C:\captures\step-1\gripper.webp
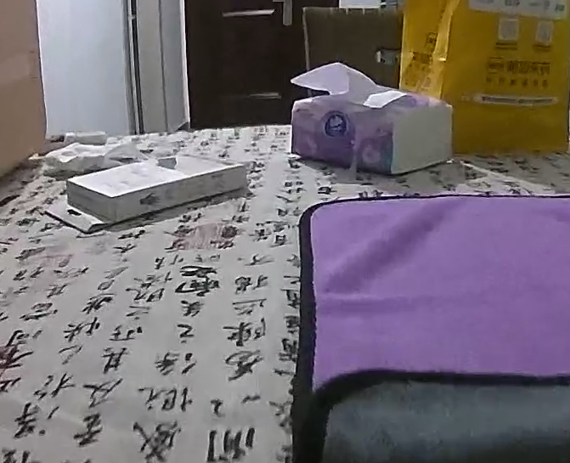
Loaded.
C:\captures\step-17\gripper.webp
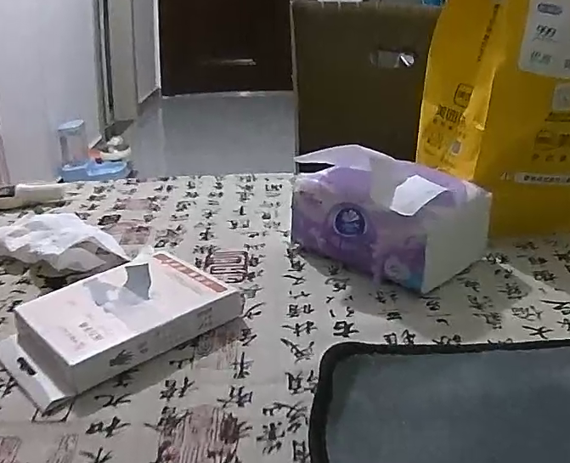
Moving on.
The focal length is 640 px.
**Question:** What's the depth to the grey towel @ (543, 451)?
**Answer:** about 0.280 metres

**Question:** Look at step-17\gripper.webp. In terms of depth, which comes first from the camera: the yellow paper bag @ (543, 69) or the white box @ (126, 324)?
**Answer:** the white box

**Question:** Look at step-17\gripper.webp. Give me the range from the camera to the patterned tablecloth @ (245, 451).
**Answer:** about 0.313 metres

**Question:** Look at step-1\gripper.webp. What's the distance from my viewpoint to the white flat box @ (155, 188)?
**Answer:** about 0.499 metres

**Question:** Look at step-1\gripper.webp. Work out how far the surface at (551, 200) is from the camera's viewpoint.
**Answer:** about 0.481 metres

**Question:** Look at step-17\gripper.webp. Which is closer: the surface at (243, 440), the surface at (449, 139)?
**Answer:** the surface at (243, 440)

